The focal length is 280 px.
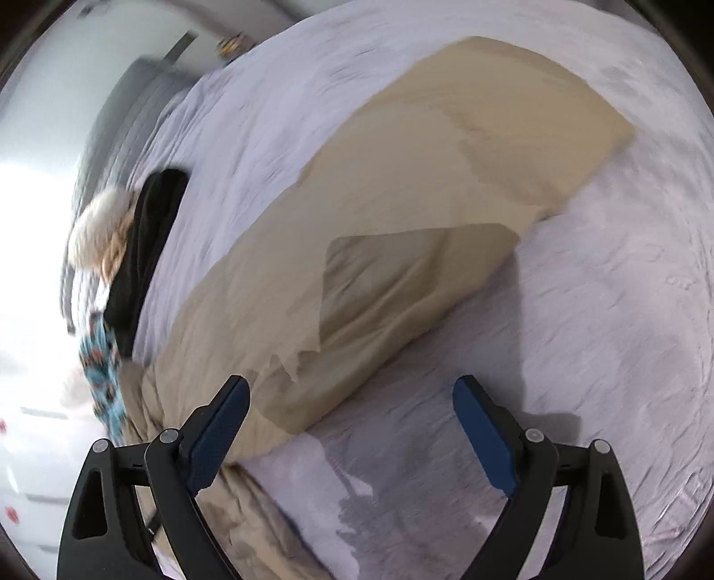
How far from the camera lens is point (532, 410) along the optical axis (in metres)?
0.092

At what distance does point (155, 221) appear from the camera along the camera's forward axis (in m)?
0.467

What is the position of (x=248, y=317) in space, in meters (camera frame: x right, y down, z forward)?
(-0.068, 0.009, 0.178)

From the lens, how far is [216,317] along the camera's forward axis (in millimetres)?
204

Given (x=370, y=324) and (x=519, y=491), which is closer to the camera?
(x=519, y=491)

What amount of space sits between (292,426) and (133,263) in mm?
624

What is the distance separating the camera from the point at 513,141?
0.105 metres

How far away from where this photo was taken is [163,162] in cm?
80.3

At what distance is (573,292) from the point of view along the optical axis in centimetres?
8.9

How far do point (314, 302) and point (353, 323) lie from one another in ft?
0.087

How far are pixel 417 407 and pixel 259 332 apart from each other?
0.106 m

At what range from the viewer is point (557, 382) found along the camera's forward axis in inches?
3.45

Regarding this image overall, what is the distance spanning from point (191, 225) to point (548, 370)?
18.56 inches

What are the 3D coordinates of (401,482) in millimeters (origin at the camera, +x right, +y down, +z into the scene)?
(27, 90, 116)

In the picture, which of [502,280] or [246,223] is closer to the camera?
[502,280]

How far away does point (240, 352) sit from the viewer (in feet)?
0.577

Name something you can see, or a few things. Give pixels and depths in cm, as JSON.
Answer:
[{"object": "outstretched sleeve", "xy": [401, 267], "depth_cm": 12.1}]

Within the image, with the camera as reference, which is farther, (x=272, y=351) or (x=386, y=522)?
(x=272, y=351)
